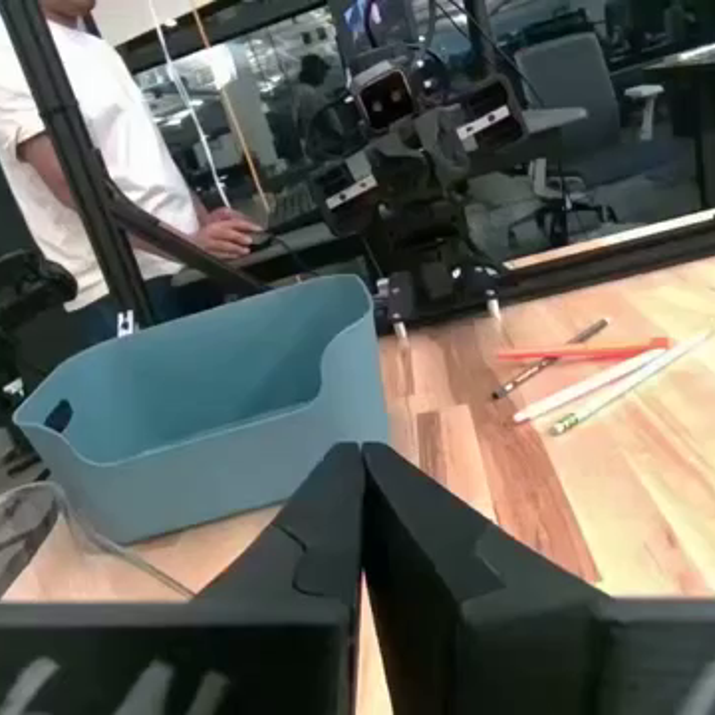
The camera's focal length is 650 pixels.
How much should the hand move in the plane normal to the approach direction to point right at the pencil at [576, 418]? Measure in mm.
right 189; down 152
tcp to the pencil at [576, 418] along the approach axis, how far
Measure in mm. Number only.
332
